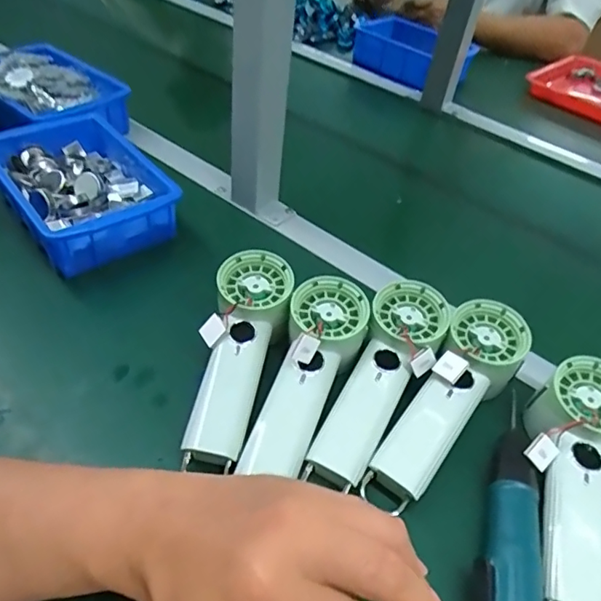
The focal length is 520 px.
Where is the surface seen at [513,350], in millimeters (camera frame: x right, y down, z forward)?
(171, 40, 420)

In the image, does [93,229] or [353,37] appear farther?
[353,37]

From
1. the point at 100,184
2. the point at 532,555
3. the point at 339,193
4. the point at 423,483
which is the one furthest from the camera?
the point at 339,193

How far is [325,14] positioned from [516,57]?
17.17 inches

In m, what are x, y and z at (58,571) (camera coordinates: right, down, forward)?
(-0.120, 0.135, 0.259)

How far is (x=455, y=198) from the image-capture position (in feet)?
3.36

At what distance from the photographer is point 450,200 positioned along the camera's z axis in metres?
1.03

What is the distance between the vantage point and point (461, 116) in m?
0.87

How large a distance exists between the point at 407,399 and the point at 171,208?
11.36 inches

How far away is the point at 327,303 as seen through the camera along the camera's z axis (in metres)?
0.43

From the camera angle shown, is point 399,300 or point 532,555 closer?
point 532,555

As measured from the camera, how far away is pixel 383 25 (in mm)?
993

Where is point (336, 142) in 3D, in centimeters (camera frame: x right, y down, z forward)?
(6.2, -27.2, 89.8)

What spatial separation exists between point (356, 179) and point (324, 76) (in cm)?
20.2

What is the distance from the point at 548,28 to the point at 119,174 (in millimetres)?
1002

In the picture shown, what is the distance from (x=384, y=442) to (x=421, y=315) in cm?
11.3

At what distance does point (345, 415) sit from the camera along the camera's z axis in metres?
0.39

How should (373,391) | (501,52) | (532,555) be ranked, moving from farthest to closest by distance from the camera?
(501,52), (373,391), (532,555)

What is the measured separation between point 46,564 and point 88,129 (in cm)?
49.5

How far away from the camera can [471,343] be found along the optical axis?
1.405ft

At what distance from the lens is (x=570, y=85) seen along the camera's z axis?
1059 mm

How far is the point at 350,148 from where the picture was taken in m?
0.91
